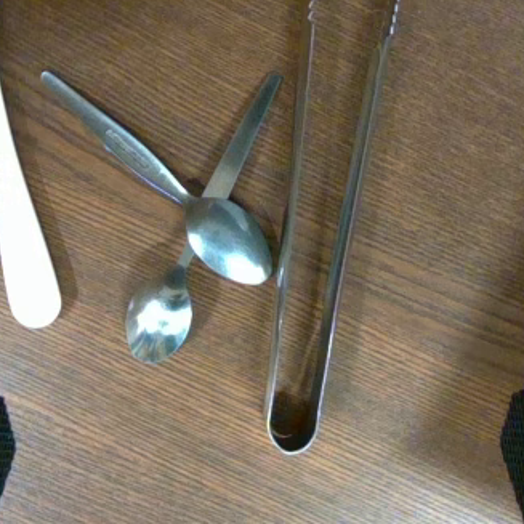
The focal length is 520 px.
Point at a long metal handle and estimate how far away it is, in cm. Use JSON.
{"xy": [122, 145], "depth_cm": 22.9}
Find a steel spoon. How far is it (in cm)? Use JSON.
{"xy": [225, 234], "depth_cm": 22.0}
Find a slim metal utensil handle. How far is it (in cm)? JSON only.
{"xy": [294, 443], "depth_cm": 22.9}
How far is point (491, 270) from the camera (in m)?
0.235
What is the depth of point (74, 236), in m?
0.229
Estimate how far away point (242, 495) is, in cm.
22.8
